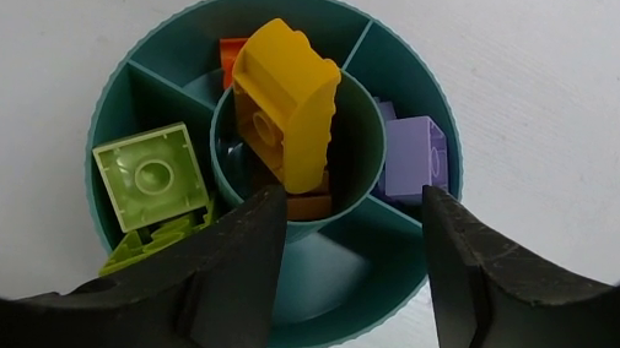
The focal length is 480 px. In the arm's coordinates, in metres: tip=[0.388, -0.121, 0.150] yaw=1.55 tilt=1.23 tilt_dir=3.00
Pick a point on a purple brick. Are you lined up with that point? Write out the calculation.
Purple brick: at (416, 161)
Spot straight below the gripper: (332, 208)
Gap right in the picture ≈ 0.035 m
Gap up in the picture ≈ 0.021 m
Picture right, in the arm's axes = (cos(yaw), sin(yaw)) = (cos(1.55), sin(1.55)) = (0.021, 1.000)
Picture up, in the arm's axes = (-sin(yaw), cos(yaw)) = (-1.000, 0.021)
Move = gap right × picture right + gap up × picture up = 0.035 × (0.021, 1.000) + 0.021 × (-1.000, 0.021) = (-0.020, 0.035) m
New position = tip + move = (0.388, -0.121) + (-0.020, 0.035) = (0.368, -0.086) m
Distance to move = √((-0.020)² + 0.035²) = 0.040 m
Lined up (within 0.02 m)? 0.040 ≥ 0.02, so no
